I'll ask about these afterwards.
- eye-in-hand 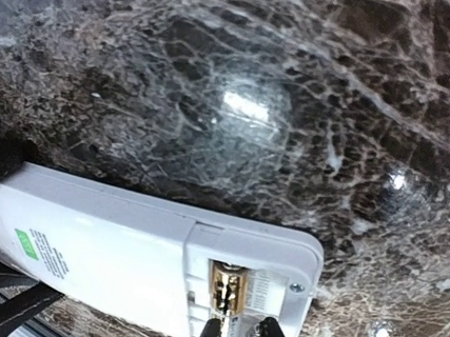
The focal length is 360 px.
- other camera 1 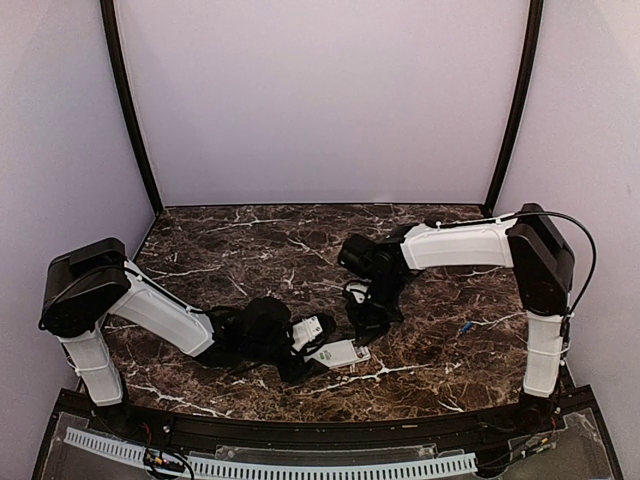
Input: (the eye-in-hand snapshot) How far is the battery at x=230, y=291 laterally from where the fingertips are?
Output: Left by 0.3 cm
